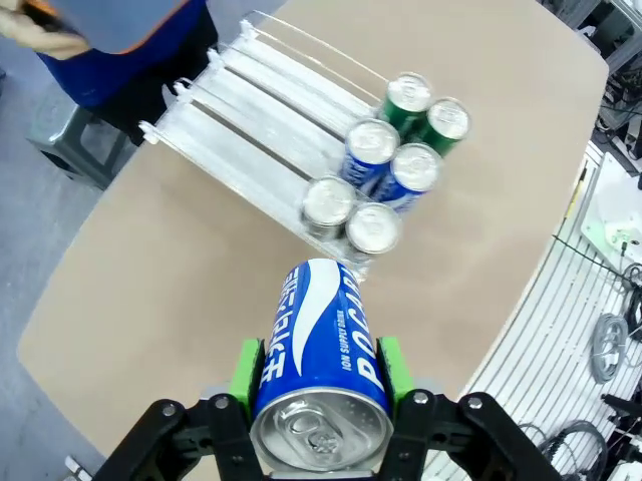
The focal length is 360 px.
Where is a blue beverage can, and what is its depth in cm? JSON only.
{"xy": [322, 408], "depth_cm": 10.4}
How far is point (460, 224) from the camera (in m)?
0.491
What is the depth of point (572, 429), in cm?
55.9
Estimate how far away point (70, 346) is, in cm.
44.2
